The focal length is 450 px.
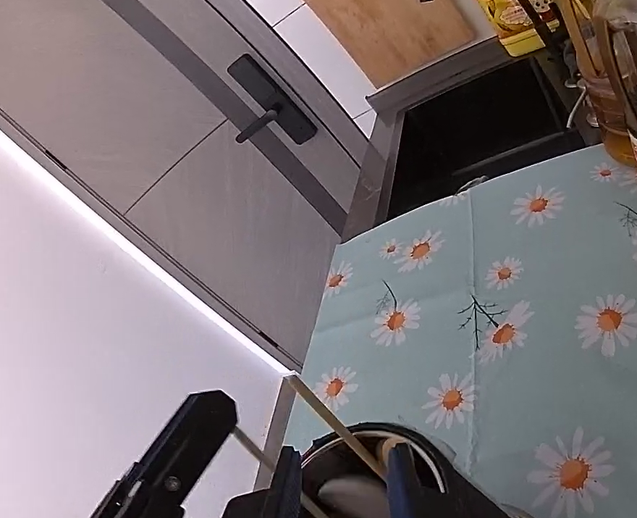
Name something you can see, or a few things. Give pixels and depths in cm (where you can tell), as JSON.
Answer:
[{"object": "white spoon", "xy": [353, 493], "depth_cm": 19.3}, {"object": "chopstick", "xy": [324, 414]}]

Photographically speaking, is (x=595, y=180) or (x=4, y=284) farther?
(x=4, y=284)

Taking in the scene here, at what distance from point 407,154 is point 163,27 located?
70.2 centimetres

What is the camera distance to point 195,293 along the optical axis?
1.678 metres

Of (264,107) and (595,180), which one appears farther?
(264,107)

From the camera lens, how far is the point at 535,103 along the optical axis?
0.810 m

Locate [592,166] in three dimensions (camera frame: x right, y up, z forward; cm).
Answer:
(30.9, 12.2, 43.7)

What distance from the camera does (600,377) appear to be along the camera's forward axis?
10.99 inches

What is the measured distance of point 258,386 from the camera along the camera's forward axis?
184.2 centimetres

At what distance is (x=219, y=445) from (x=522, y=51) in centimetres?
90.3

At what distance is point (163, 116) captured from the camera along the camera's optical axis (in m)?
1.173

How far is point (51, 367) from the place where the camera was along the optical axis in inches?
47.97

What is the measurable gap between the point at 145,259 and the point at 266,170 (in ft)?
2.137

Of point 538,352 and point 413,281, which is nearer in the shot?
point 538,352

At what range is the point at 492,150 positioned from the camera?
904 mm

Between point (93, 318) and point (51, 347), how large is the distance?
0.617 feet

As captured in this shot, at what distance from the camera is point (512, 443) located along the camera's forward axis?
0.958 ft

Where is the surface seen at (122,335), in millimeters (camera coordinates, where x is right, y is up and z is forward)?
(-696, -243, 1455)
